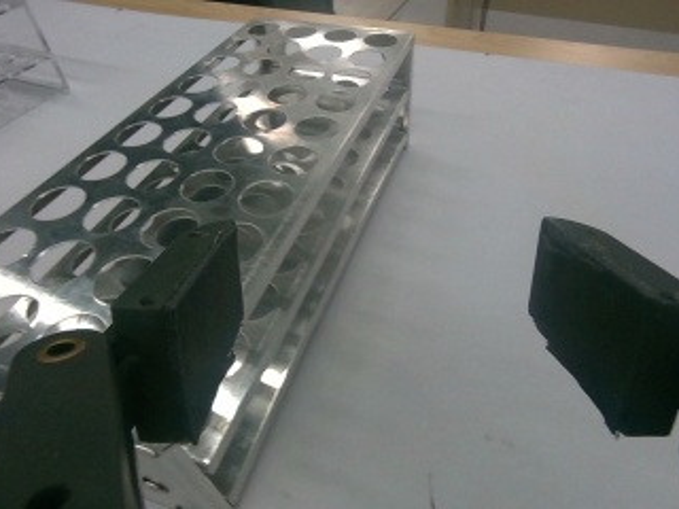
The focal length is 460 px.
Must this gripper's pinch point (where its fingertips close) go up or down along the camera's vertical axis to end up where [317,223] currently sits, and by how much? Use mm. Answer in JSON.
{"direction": "up", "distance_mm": 19}

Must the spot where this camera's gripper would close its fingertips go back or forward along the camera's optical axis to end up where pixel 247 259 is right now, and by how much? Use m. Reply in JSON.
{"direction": "forward", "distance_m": 0.031}

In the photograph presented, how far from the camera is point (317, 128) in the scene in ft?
0.625

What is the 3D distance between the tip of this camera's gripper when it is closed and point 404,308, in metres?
0.109

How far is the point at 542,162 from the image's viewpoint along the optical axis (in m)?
0.290

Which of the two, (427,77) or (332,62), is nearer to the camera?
(332,62)

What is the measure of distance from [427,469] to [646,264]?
12.0cm

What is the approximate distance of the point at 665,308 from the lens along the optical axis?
2.65 inches

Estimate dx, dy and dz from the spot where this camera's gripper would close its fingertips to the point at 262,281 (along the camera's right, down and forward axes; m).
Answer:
(-0.036, 0.002, 0.028)

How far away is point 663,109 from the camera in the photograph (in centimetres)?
32.4

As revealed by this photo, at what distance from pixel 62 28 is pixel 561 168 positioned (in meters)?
0.502

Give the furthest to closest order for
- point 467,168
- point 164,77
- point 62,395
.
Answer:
point 164,77 → point 467,168 → point 62,395

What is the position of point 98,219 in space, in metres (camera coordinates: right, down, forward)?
(-0.082, -0.012, 0.159)

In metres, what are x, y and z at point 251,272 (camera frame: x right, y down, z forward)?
(-0.026, 0.005, 0.140)

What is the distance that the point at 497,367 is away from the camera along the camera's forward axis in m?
0.194

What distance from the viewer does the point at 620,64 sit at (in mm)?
412

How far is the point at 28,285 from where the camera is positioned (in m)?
0.140

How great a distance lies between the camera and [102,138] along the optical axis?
0.195m

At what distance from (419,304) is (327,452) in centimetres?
8.0

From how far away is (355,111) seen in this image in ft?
0.654

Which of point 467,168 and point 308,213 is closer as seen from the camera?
point 308,213

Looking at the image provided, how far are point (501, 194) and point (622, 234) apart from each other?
0.068 m

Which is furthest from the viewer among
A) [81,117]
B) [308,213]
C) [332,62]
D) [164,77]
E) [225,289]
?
[164,77]

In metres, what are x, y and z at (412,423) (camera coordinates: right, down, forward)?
(0.029, 0.066, 0.180)

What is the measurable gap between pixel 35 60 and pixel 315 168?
1.013 ft

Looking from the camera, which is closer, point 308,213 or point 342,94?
point 308,213

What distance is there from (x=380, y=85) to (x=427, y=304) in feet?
0.345
